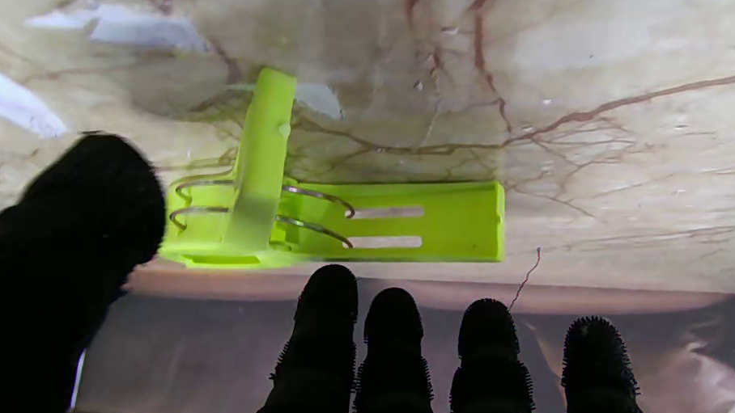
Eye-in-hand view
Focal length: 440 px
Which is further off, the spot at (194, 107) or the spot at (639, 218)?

spot at (639, 218)

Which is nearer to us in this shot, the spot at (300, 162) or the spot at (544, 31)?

spot at (544, 31)

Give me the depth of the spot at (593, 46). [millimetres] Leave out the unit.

76

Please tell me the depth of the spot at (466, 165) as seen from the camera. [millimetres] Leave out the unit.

138

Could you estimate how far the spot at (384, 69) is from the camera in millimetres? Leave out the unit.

90

